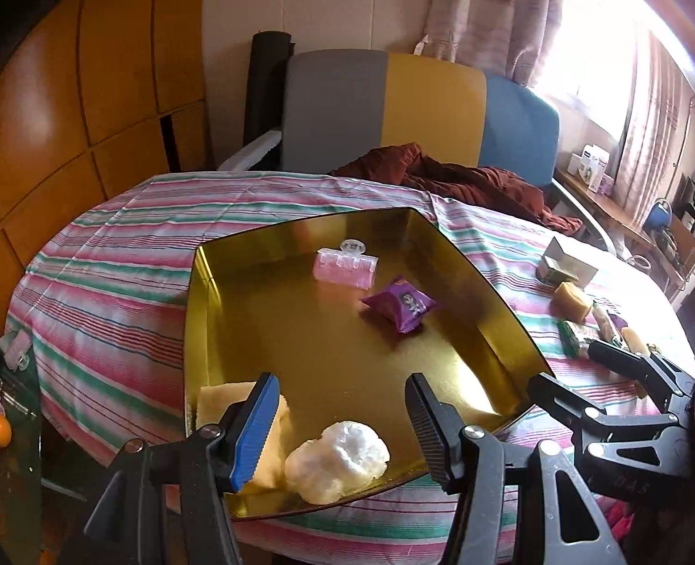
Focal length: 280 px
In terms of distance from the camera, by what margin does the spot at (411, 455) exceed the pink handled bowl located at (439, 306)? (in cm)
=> Not in view.
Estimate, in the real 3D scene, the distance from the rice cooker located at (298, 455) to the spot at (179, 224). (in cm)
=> Can't see any rice cooker.
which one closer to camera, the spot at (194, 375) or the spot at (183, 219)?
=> The spot at (194, 375).
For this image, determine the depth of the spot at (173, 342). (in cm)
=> 24.0 cm.
